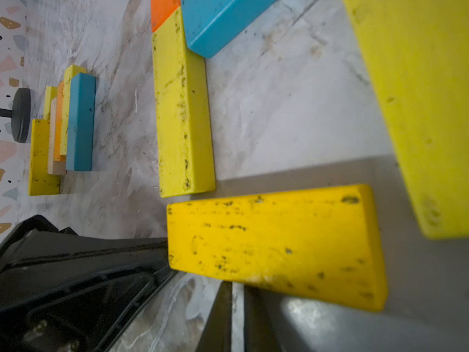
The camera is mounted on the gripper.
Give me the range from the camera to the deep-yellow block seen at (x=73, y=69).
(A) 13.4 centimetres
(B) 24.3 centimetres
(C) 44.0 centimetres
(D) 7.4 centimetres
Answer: (B)
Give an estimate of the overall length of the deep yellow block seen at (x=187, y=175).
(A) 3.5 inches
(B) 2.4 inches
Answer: (A)
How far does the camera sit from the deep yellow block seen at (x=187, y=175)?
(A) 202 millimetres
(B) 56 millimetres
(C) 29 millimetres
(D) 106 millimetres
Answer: (D)
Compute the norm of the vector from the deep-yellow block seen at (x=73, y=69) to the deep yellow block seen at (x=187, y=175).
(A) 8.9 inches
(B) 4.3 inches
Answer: (A)
